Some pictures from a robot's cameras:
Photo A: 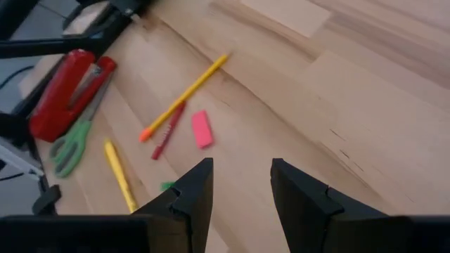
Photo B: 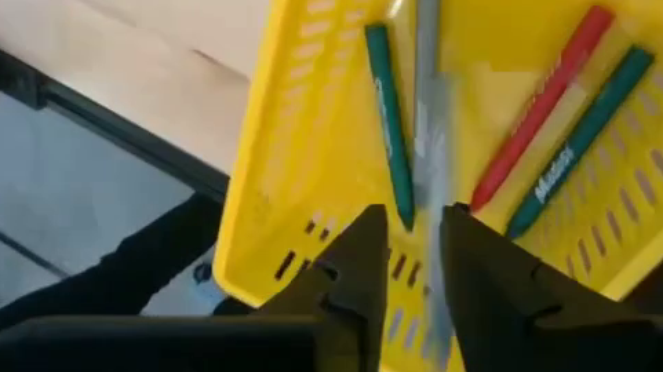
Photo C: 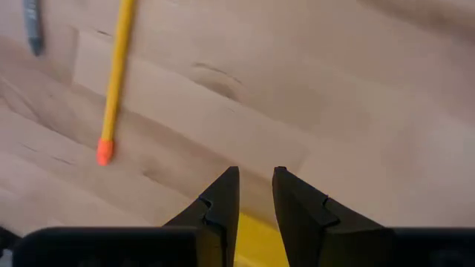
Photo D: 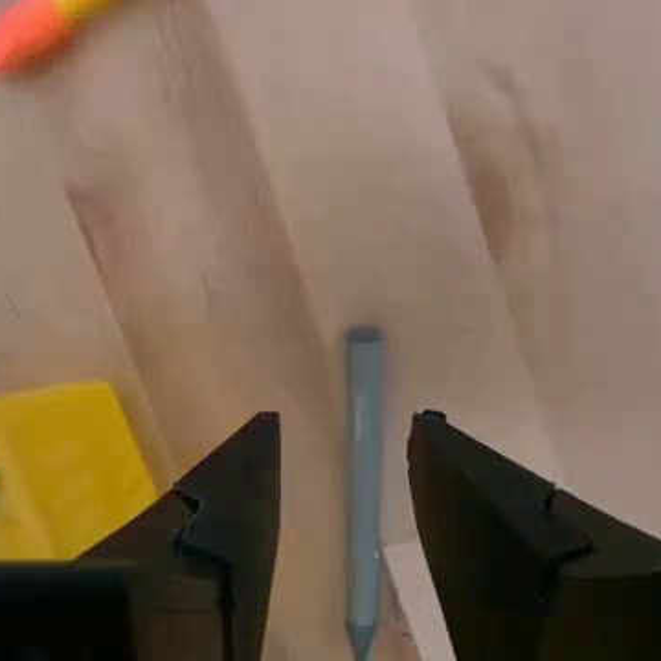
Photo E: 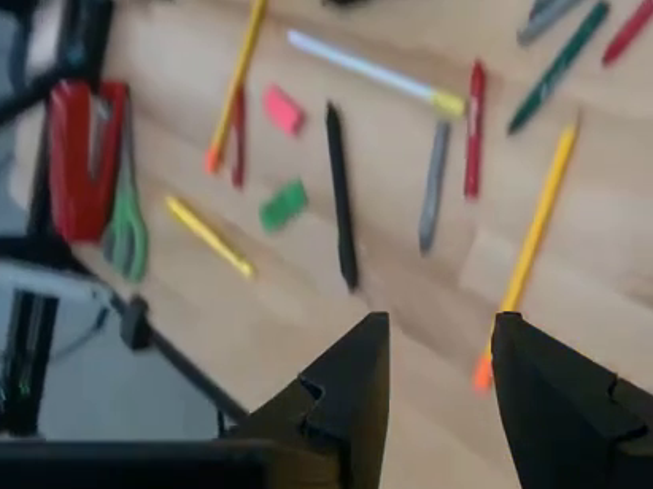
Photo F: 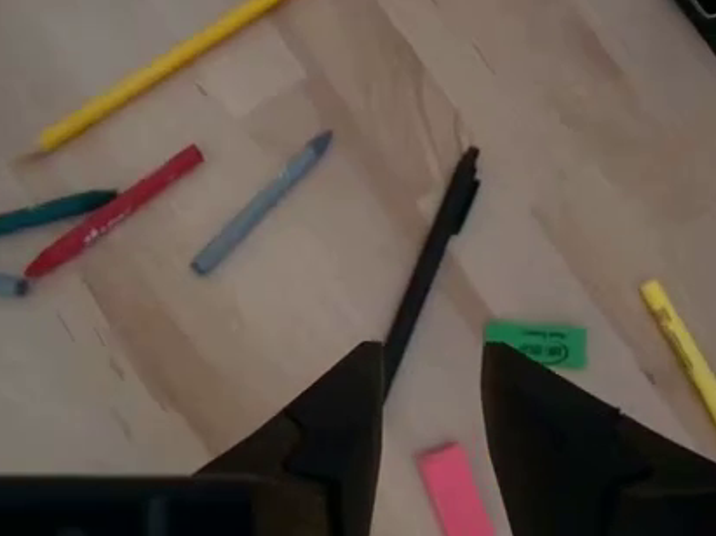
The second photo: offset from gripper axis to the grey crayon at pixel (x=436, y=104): Right 12 millimeters and up 13 millimeters.
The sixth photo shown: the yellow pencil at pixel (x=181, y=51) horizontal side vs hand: Left.
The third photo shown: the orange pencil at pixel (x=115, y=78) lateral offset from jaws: Left 99 millimeters.
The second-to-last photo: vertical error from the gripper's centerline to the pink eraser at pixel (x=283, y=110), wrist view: Up 11 millimeters.
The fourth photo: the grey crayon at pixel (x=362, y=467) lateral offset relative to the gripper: Right 6 millimeters.
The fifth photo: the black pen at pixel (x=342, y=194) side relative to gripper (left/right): Left.
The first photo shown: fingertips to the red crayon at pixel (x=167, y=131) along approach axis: 192 millimeters.
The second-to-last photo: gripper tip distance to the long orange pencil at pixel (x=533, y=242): 216 millimeters.
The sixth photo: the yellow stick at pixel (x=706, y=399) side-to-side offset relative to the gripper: Right 144 millimeters.
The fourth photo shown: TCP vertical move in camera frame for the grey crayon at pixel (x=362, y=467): Down.
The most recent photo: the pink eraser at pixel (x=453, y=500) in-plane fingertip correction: Right 16 millimeters and down 122 millimeters.
